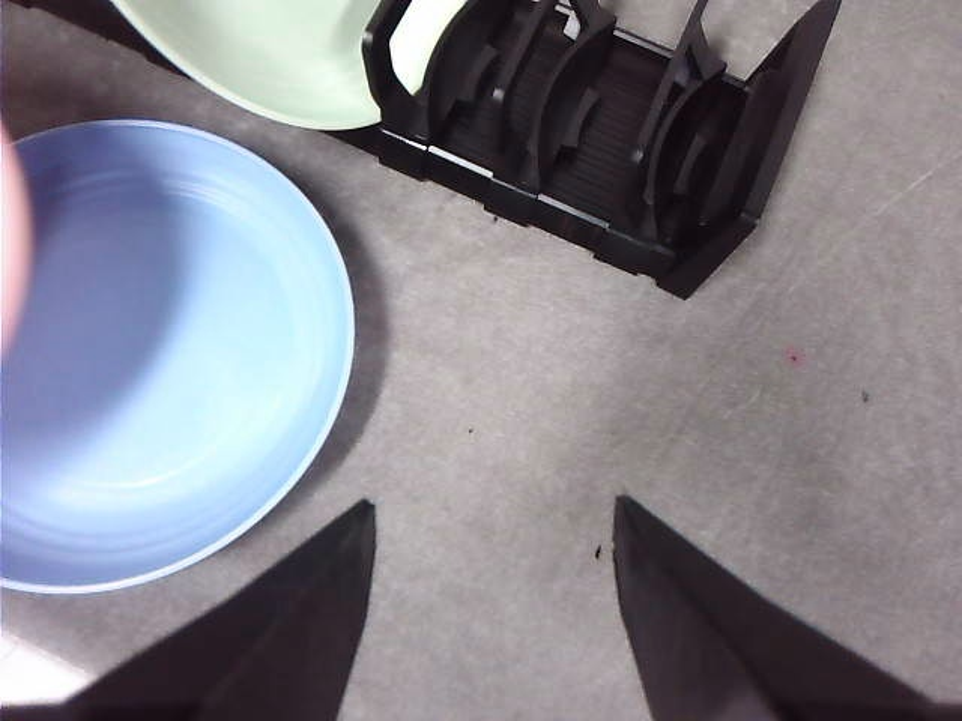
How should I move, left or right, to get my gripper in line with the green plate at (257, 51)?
left

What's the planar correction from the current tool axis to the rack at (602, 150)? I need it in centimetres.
right by 5.4 centimetres; up by 4.6 centimetres

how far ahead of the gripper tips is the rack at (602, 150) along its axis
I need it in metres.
0.246 metres

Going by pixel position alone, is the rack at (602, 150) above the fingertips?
yes

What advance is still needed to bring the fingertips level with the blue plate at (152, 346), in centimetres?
17.4 centimetres

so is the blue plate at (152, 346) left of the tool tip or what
yes

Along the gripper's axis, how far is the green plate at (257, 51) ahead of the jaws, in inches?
8.4 inches

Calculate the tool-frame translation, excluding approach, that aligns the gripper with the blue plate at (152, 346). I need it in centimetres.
left by 14.9 centimetres; down by 3.0 centimetres

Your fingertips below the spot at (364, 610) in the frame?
no

